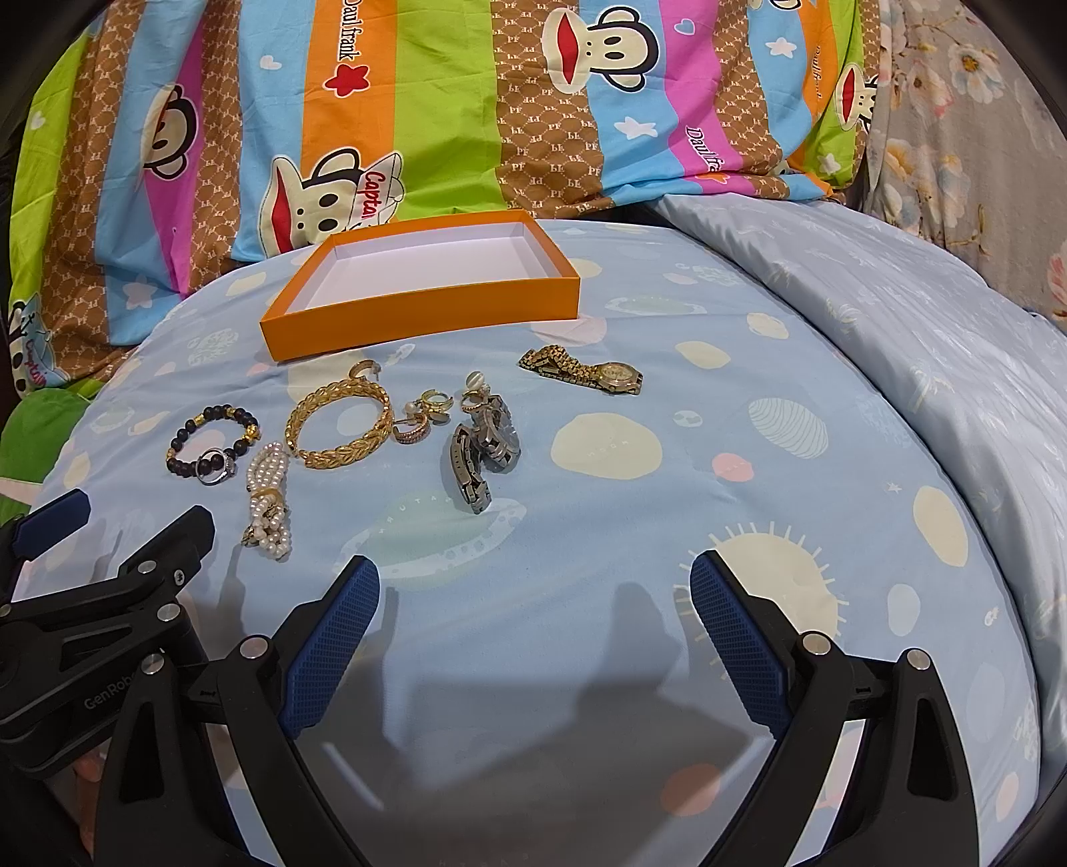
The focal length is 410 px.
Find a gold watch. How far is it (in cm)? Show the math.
Location: (587, 371)
Opposite edges: (525, 354), (641, 386)
Size in pixels = √((641 − 525)² + (386 − 354)²) = 120 px
True size ≈ 6.6 cm
Distance = focal length × true size / size in pixels = 410 × 6.6 / 120 = 22.6 cm
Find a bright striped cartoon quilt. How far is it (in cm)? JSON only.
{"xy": [427, 107], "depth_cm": 40.8}
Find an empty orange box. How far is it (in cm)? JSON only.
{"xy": [427, 314], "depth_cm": 23.9}
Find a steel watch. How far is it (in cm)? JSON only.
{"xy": [489, 451], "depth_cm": 16.6}
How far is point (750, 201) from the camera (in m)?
0.457
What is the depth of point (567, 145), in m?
0.461
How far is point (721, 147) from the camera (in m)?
0.487
